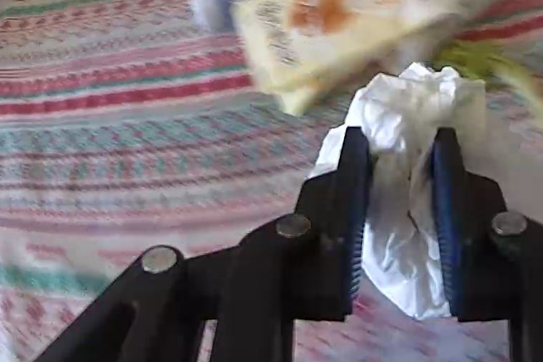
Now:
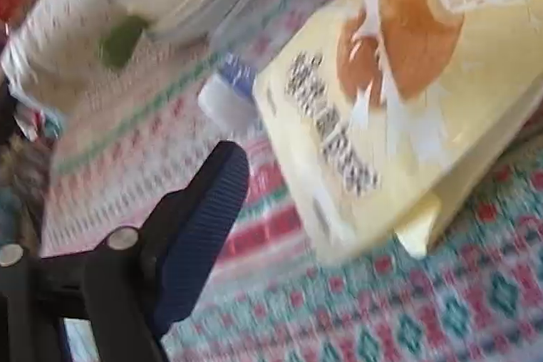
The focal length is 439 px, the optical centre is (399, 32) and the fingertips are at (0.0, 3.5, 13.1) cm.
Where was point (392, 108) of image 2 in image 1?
[315, 38]
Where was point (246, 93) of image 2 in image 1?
[223, 9]
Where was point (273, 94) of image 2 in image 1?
[248, 15]
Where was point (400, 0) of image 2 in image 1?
out of view
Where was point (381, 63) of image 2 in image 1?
[312, 18]
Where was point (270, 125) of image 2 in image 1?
[242, 28]
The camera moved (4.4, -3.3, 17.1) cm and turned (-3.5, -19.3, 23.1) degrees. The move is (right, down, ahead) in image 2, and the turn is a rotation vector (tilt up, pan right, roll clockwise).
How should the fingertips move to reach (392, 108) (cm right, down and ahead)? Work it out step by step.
Same point in image 1: (315, 38)
Lens distortion: small
Without the rotation = (315, 38) rotated by (3.5, 19.3, -23.1) degrees = (464, 14)
Shift in y = 14 − 108 = -94 px
Pixels from centre = 14 − 32 = -18 px
Depth = (focal length × move down − pixels from centre × move ahead) / shift = (439 × (-3.3) − (-18) × 17.1) / (-94) = (-1448.7 − (-307.8)) / (-94) = -1140.9 / (-94) = 12.1 cm
Right of the camera = (x − centre x) × depth / focal length = (392 − 399) × 12.1 / 439 = -0.2 cm
Down from the camera = (y − centre y) × depth / focal length = (108 − 32) × 12.1 / 439 = 2.1 cm
From the fingertips = (right, down, depth) − fingertips = (-0.2, 2.1, 12.1) − (0.0, 3.5, 13.1) = (-0.2, -1.4, -1.0) cm
Would closing now pinch that exact spot? maybe
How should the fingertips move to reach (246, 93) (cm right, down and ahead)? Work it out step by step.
Same point in image 1: (223, 9)
Lens distortion: small
Without the rotation = (223, 9) rotated by (3.5, 19.3, -23.1) degrees = (375, 23)
Shift in x = 375 − 246 = 129 px
Pixels from centre = 375 − 399 = -24 px
Depth = (focal length × move right − pixels from centre × move ahead) / shift = (439 × 4.4 − (-24) × 17.1) / 129 = (1931.6 − (-410.4)) / 129 = 2342 / 129 = 18.2 cm
Right of the camera ≈ -6.7 cm
Down from the camera ≈ 2.7 cm
From the fingertips = (right, down, depth) − fingertips = (-6.7, 2.7, 18.2) − (0.0, 3.5, 13.1) = (-6.7, -0.8, 5.1) cm
Would closing now pinch that exact spot? no
